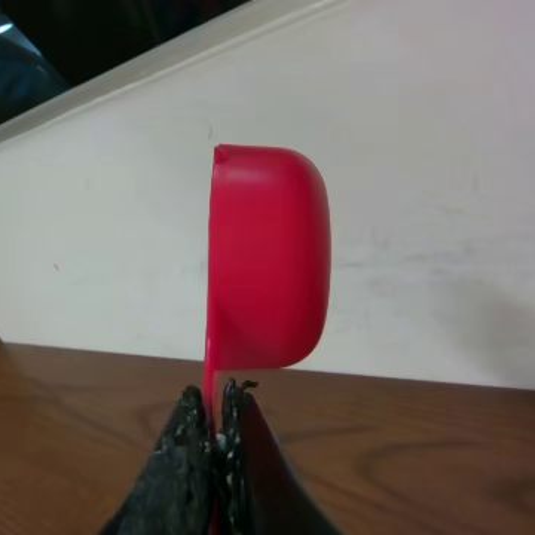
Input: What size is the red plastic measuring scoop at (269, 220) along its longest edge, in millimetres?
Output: About 46 millimeters, I think.
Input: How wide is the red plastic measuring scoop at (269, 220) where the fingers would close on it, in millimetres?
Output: About 25 millimeters across.
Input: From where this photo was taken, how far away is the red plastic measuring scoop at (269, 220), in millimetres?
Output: I'd say 94 millimeters.
